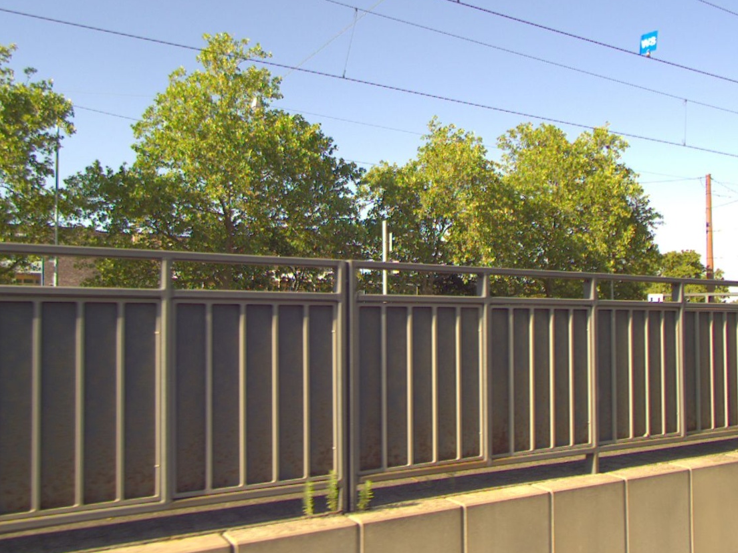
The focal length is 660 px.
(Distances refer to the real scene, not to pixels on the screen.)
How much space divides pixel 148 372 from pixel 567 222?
4426cm

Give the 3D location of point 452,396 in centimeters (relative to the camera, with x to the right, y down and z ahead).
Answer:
(36, 51, 291)

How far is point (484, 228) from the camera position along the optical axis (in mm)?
34782

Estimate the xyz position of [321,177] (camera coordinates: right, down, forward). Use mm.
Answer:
(-2253, -4362, 30445)

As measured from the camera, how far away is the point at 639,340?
3608 millimetres

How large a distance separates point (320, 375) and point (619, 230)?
1575 inches

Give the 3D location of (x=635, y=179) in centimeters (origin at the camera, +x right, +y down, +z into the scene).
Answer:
(1575, -552, 4086)

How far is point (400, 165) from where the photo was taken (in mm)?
38328

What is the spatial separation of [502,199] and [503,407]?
31.6 m

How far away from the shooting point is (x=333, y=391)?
259cm

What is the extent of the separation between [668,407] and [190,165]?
24.9m

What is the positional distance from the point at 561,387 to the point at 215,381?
1.76 m

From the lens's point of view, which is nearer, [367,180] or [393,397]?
[393,397]

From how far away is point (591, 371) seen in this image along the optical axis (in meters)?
3.38

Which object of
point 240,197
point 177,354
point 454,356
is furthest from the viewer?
point 240,197

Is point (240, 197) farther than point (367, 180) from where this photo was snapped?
No

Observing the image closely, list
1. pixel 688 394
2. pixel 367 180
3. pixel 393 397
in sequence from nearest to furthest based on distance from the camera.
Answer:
pixel 393 397
pixel 688 394
pixel 367 180

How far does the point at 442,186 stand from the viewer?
34.0 m

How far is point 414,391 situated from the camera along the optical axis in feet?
9.10

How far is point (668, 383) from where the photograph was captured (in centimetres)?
371

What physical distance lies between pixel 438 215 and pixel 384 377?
3534 cm

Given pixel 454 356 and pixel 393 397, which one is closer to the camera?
pixel 393 397

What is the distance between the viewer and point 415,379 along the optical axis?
277 cm
